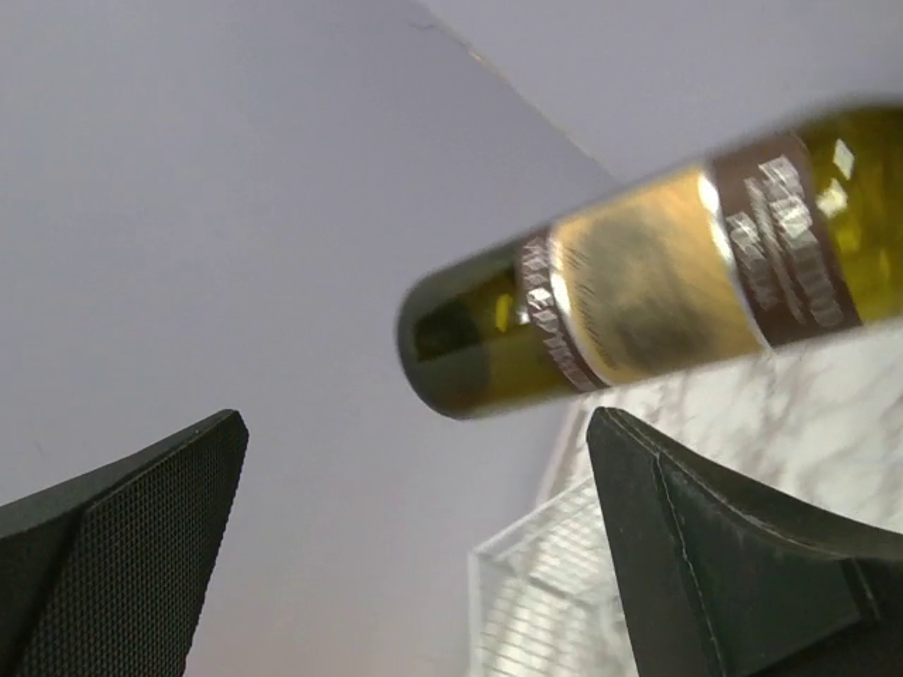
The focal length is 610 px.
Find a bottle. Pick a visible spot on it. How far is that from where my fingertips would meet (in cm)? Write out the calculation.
Where the fingertips would meet: pixel (415, 423), depth ≈ 14.9 cm
Bottle: pixel (786, 243), depth ≈ 17.2 cm
Ahead = object depth − fingertip depth = 17.2 − 14.9 = 2.3 cm
Right of the fingertips ≈ 10.4 cm
Down from the fingertips ≈ -4.8 cm
Straight-line distance = √(ahead² + right² + down²) = √(2.3² + 10.4² + (-4.8)²) = 11.7 cm
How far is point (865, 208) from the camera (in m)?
0.16
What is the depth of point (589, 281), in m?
0.21
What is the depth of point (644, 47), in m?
0.67
